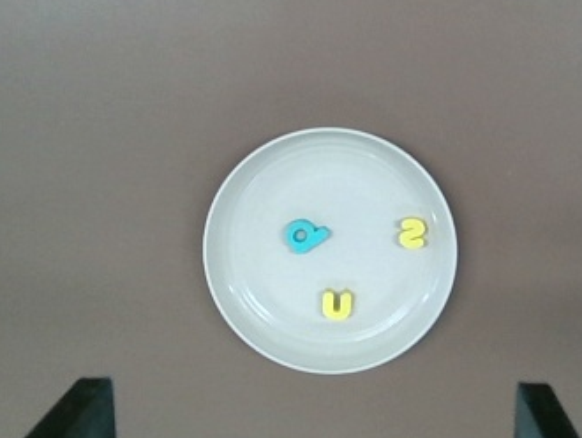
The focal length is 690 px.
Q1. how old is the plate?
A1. Can't tell the plate's age from a photo.

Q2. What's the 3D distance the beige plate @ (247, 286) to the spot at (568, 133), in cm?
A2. Somewhere around 28.4 cm.

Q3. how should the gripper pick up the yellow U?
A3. Close the jaws gently on its outer sides, keeping the tips from pressing hard into the plate.

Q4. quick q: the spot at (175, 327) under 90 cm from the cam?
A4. yes

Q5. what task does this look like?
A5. Probably picking or placing small letter pieces on a plate.

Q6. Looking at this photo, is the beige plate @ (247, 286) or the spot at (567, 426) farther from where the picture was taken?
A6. The beige plate @ (247, 286) is the farther one.

